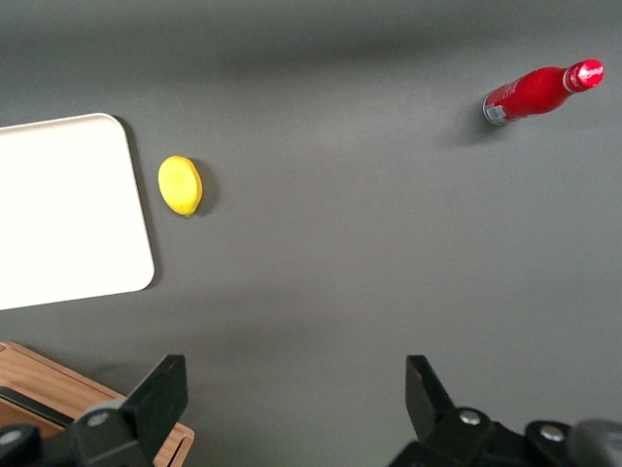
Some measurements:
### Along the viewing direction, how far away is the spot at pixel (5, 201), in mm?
561 mm.

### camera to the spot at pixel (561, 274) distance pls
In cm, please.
58.8 cm.

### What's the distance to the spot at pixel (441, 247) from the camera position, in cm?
58.0 cm.

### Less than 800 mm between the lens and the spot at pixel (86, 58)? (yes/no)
Yes.

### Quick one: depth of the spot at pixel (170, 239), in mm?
574 mm.

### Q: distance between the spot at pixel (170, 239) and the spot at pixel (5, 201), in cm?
25.4 cm.

